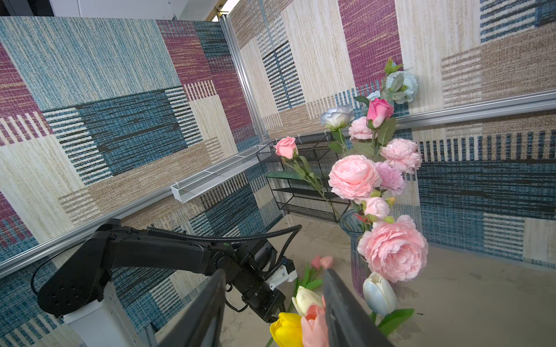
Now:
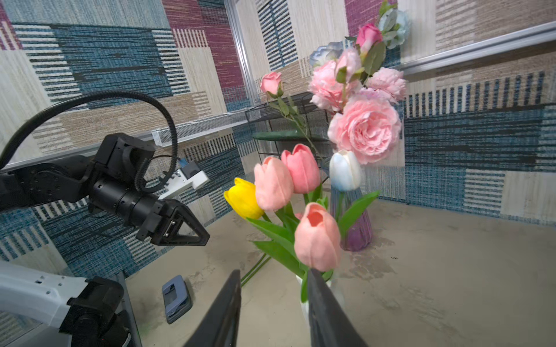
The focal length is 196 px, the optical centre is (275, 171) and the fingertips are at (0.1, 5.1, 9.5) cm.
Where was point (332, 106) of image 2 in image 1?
[354, 200]
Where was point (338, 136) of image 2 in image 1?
[368, 256]
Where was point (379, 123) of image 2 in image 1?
[409, 251]
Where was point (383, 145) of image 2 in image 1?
[414, 269]
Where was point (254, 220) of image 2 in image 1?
out of view
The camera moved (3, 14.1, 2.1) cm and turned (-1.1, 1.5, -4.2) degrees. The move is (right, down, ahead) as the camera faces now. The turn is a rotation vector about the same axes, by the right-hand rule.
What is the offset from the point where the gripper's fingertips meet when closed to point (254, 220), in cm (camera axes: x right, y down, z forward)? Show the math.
Same point in image 1: out of view, so can't triangulate
Estimated depth: about 19.8 cm
Right of the camera: about -2.1 cm
Down from the camera: about 4.6 cm
From the fingertips = (right, down, depth) - fingertips = (-2.1, 4.6, 19.8) - (0.1, 5.1, 9.5) = (-2.2, -0.5, 10.3) cm
Between the fingers? no
